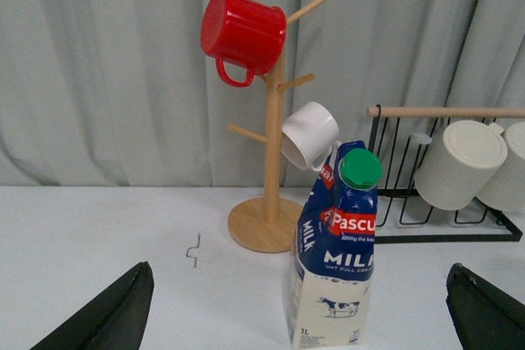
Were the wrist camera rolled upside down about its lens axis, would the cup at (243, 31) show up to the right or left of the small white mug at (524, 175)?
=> Right.
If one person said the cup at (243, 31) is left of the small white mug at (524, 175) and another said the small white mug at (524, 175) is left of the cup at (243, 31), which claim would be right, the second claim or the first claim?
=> The first claim.
